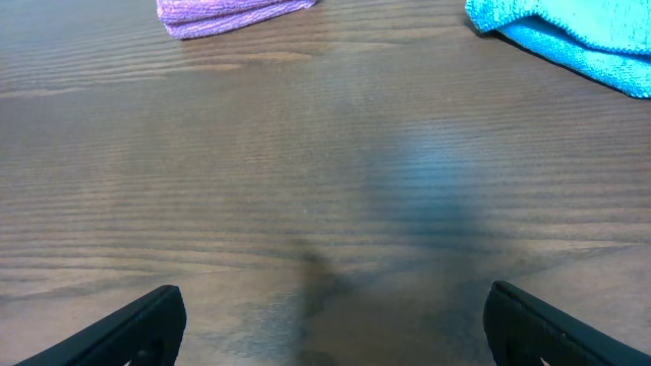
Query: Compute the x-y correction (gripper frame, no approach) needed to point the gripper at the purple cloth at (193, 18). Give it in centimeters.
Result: left by 12.3 cm, up by 7.6 cm
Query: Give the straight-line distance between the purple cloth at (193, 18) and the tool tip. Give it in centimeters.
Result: 30.2 cm
